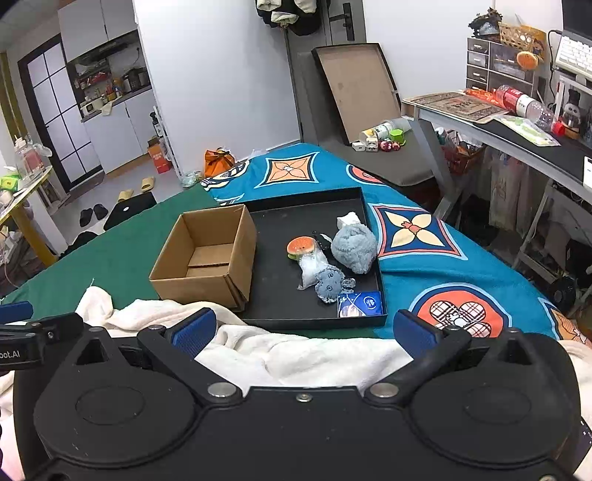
- Does the small blue-grey plush located at [354, 244] measure narrower than 1.4 inches? True or false?
- false
- Toward the small blue-grey plush located at [354, 244], how far does the blue packet located at [358, 304] need to go in each camera direction: left/right, up/down, forward/back?
- left 0.0 inches; up 3.8 inches; forward 1.5 inches
